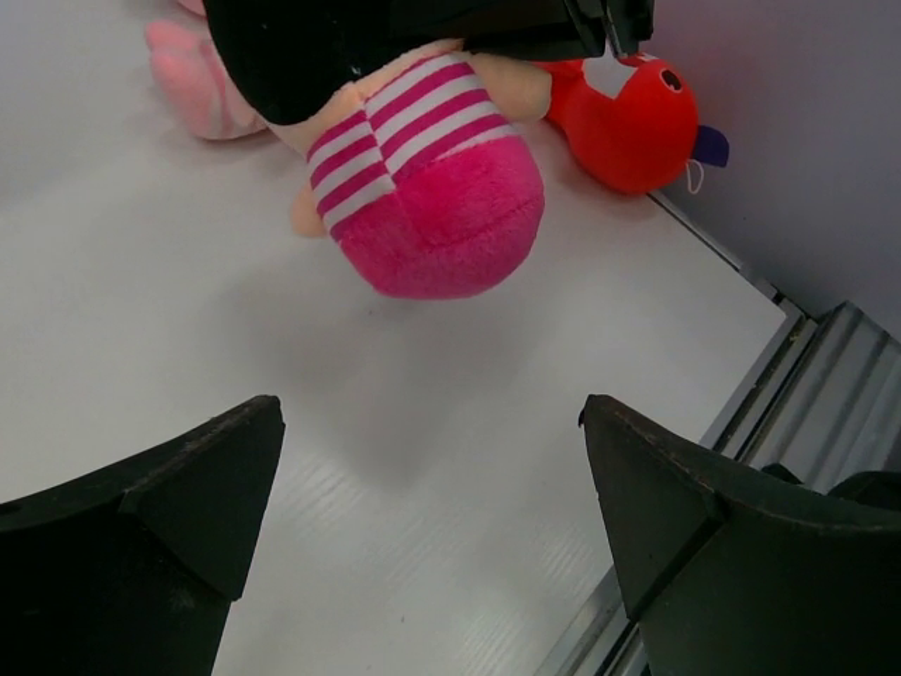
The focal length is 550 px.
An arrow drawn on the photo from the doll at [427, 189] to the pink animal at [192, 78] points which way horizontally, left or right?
left
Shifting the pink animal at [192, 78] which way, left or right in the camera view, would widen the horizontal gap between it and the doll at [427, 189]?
left
